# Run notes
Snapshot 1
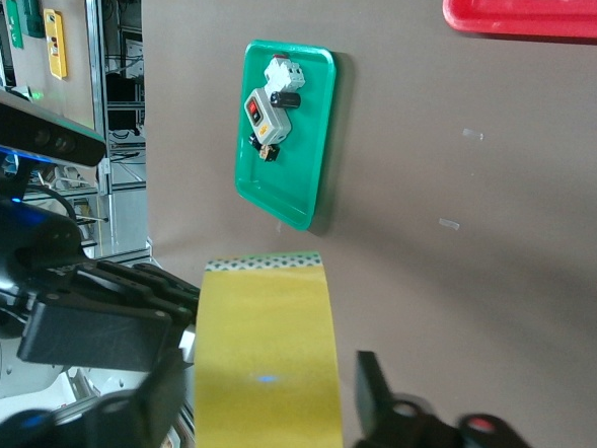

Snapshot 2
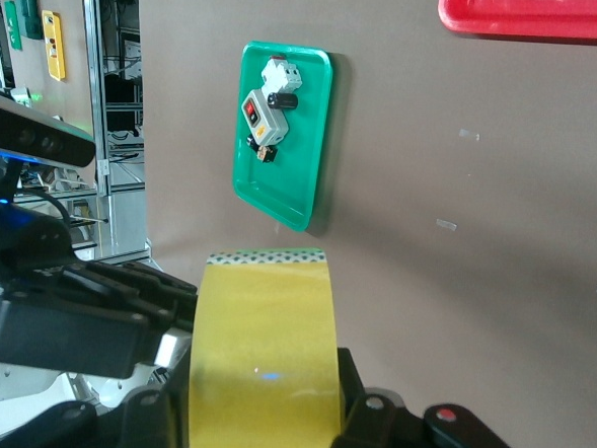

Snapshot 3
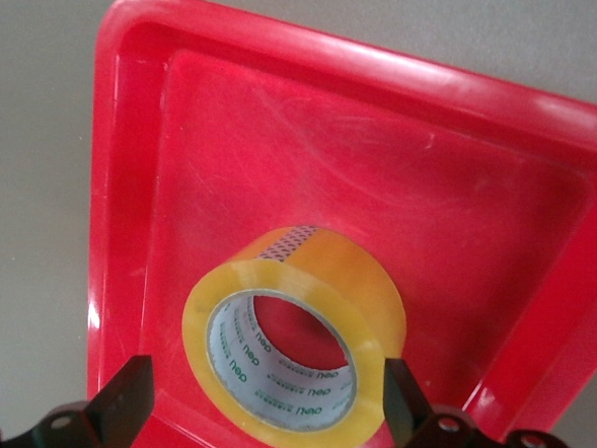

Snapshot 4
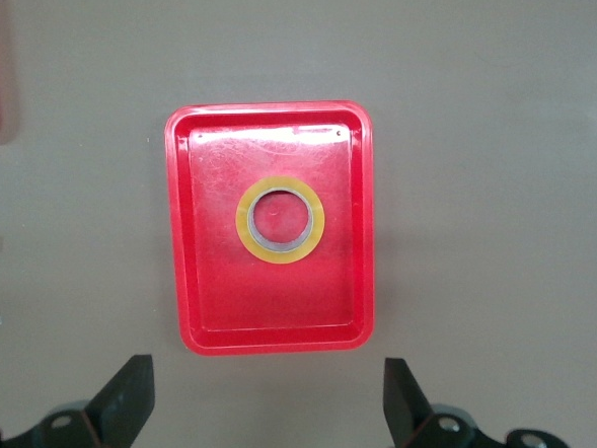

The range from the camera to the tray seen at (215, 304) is 55.8 centimetres.
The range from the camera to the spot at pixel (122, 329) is 55.9 centimetres.
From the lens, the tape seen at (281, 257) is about 50.2 centimetres away.
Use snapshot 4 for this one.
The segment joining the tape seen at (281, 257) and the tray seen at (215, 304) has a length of 13.3 centimetres.
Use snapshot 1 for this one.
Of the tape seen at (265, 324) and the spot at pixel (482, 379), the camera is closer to the tape seen at (265, 324).
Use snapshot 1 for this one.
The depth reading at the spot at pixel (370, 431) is 11.3 centimetres.
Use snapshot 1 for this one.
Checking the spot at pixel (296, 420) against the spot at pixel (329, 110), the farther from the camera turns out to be the spot at pixel (329, 110).
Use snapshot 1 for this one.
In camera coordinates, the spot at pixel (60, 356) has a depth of 18.7 centimetres.
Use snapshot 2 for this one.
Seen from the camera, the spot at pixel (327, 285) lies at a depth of 14.9 centimetres.
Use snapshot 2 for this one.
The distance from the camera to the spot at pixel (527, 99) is 45.5 centimetres.
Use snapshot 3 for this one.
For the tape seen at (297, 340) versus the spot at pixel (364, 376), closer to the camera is the spot at pixel (364, 376).
